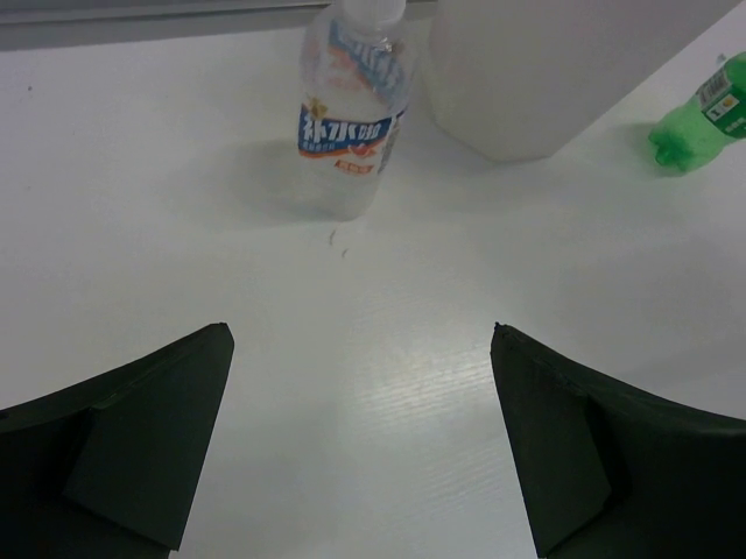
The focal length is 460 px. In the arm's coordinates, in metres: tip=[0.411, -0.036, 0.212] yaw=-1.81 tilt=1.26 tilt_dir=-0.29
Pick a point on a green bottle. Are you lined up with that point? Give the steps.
Green bottle: pixel (698, 110)
Spot straight below the gripper: (328, 408)
Offset right in the picture ≈ 0.316 m
Offset up in the picture ≈ 0.247 m
Picture right, in the arm's axes = (cos(yaw), sin(yaw)) = (cos(-1.81), sin(-1.81)) = (-0.237, -0.972)
Picture up, in the arm's axes = (-sin(yaw), cos(yaw)) = (0.972, -0.237)
Move = offset right * picture right + offset up * picture up = 0.316 * (-0.237, -0.972) + 0.247 * (0.972, -0.237) = (0.165, -0.366) m
Target = tip + move = (0.411, -0.036) + (0.165, -0.366) = (0.576, -0.402) m
Distance to move = sqrt(0.165^2 + (-0.366)^2) = 0.401 m
Lined up (within 0.02 m)? 0.401 >= 0.02, so no
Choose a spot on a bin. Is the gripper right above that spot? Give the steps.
Bin: pixel (548, 70)
Spot straight below the gripper: (328, 408)
Offset right in the picture ≈ 0.135 m
Offset up in the picture ≈ 0.205 m
Picture right, in the arm's axes = (cos(yaw), sin(yaw)) = (cos(-1.81), sin(-1.81)) = (-0.237, -0.972)
Picture up, in the arm's axes = (-sin(yaw), cos(yaw)) = (0.972, -0.237)
Move = offset right * picture right + offset up * picture up = 0.135 * (-0.237, -0.972) + 0.205 * (0.972, -0.237) = (0.167, -0.180) m
Target = tip + move = (0.411, -0.036) + (0.167, -0.180) = (0.578, -0.216) m
Distance to move = sqrt(0.167^2 + (-0.180)^2) = 0.246 m
Lined up (within 0.02 m)? 0.246 >= 0.02, so no
